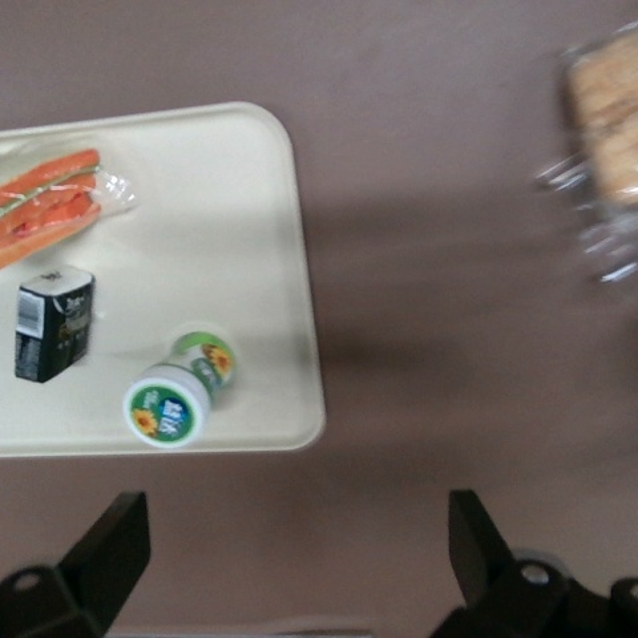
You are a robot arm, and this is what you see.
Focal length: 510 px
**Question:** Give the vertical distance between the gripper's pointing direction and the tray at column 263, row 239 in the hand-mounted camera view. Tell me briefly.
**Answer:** Estimate: 8.3 centimetres up.

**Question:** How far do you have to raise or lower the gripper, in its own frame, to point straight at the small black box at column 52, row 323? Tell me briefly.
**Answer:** Estimate: 2.5 centimetres up.

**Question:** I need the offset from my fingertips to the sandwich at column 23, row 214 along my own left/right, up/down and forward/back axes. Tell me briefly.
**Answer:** 18.5 centimetres to the left, 9.7 centimetres up and 17.4 centimetres forward in the hand's frame.

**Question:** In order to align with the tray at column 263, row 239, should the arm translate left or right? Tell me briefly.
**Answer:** My answer: left.

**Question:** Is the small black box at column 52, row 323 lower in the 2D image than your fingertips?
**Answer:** No.

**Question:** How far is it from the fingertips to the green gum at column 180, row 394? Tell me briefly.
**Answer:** Approximately 19.5 centimetres.

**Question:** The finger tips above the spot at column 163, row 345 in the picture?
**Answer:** No.

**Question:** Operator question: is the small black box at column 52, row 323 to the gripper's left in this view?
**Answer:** yes

